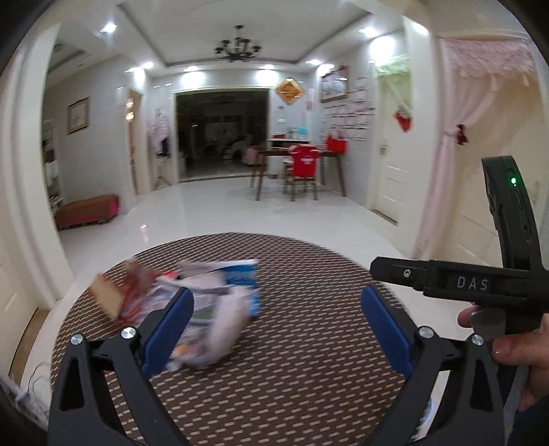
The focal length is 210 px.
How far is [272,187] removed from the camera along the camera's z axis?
395.4cm

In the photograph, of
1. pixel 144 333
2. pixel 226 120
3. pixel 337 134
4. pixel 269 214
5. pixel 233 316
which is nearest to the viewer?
pixel 144 333

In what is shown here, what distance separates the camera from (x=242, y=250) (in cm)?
42.4

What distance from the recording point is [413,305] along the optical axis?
1162 mm

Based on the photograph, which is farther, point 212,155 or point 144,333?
point 212,155

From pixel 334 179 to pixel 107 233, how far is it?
147.69 inches

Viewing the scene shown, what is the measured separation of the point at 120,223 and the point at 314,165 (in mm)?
2969

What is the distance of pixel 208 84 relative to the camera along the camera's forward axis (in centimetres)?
371.6

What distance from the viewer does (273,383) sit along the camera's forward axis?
7.00 inches

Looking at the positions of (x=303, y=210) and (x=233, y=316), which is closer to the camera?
(x=233, y=316)

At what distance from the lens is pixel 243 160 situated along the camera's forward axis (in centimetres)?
540.2

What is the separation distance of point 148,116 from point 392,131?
15.111ft

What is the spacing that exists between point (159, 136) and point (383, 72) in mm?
4284

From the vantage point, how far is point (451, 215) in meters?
1.404

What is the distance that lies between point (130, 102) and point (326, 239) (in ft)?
13.866

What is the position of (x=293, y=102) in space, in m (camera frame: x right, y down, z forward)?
(0.391, -2.983, 4.310)

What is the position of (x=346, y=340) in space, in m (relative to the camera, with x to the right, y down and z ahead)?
(0.087, 0.138, 0.228)

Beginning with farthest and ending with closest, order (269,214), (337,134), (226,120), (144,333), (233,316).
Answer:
(226,120) > (337,134) > (269,214) > (233,316) > (144,333)

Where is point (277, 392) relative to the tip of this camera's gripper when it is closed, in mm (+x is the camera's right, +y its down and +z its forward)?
(1, 129, 37)

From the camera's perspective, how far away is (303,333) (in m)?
0.242

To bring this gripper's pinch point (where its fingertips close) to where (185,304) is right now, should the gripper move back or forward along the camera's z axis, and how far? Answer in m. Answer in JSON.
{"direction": "back", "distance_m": 0.034}

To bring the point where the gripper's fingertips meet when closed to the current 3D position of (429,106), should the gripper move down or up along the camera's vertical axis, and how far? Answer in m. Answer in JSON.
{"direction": "up", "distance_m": 1.044}

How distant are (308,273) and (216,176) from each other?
477.4 centimetres

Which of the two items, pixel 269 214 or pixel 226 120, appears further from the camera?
pixel 226 120

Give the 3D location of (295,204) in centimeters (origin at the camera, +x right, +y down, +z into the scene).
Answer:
(27.1, -36.2, 304.1)

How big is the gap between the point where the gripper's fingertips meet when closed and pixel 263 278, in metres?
0.222

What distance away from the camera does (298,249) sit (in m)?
0.436
